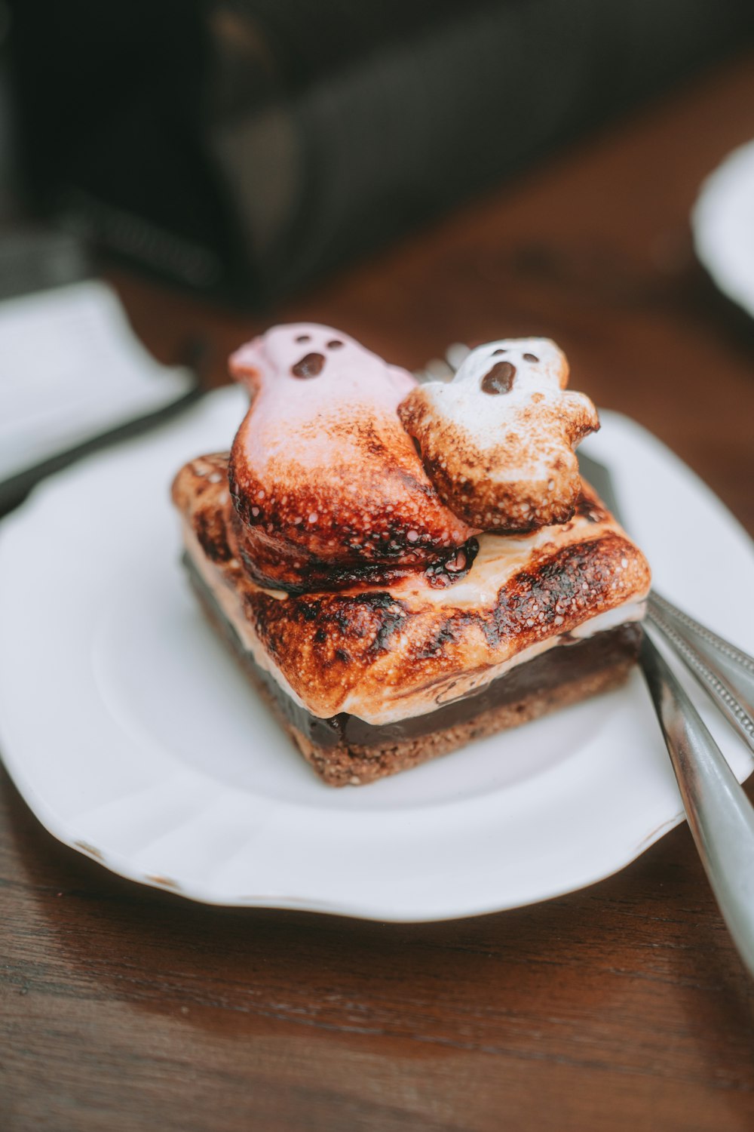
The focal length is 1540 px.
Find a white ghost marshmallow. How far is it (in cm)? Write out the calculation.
Pixel: (504, 436)
Edge pixels: (500, 341), (509, 531)
Span in the image = sqrt((509 - 500)^2 + (531 - 341)^2) = 190 px
Actual span: about 3.5 cm
Depth = focal length * actual span / span in the image = 1540 * 3.5 / 190 = 28.4 cm
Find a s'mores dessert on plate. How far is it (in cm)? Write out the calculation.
Pixel: (407, 548)
Edge pixels: (234, 439), (620, 681)
Span in the image = sqrt((620 - 234)^2 + (681 - 439)^2) = 456 px
Actual span: about 8.7 cm
Depth = focal length * actual span / span in the image = 1540 * 8.7 / 456 = 29.4 cm
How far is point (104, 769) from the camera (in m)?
0.292
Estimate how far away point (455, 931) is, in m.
0.271
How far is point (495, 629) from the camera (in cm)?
29.1
